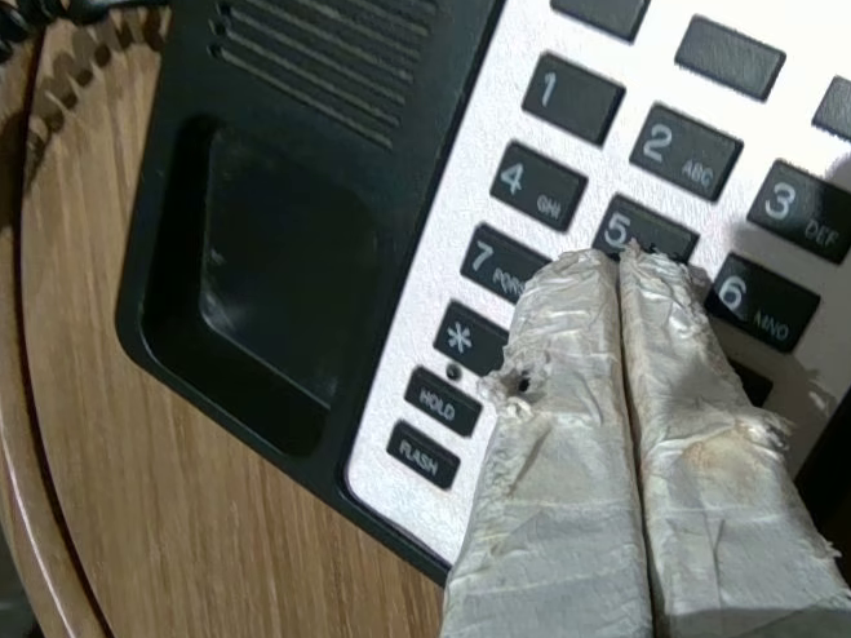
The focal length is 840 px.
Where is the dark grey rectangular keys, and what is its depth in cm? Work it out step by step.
Pixel: (687, 149)
Edges: (641, 132), (729, 173)
Size in pixels = sqrt((729 - 641)^2 + (173 - 132)^2) = 97 px
Physical size ≈ 1.4 cm
Depth = focal length * physical size / size in pixels = 840 * 1.4 / 97 = 12.1 cm
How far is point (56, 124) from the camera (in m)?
0.23
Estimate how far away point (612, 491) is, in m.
0.08
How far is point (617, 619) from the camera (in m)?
0.07
